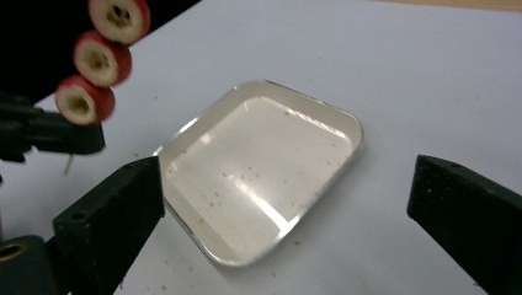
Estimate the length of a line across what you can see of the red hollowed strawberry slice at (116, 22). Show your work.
Actual size ≈ 2.9 cm
Edge pixels: (92, 22), (149, 22)
Size in the image = 149 - 92 = 57 px
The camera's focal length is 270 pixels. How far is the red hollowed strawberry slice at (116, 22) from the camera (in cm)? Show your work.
Depth = focal length * actual size / size in the image = 270 * 2.9 / 57 = 13.7 cm
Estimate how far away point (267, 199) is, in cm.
20.5
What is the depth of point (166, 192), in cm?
23.7
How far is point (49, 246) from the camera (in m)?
0.058
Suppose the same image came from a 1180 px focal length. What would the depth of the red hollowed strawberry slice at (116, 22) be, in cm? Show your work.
Depth = focal length * actual size / size in the image = 1180 * 2.9 / 57 = 60.0 cm
